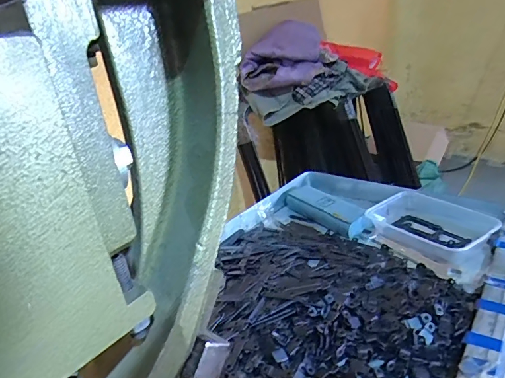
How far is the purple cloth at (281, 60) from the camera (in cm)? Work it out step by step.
Edges: (239, 68), (325, 68)
Physical size ≈ 31.2 cm
Size in pixels = 325 - 239 = 86 px
Focal length ≈ 400 px
Depth = focal length × physical size / size in pixels = 400 × 31.2 / 86 = 145.1 cm
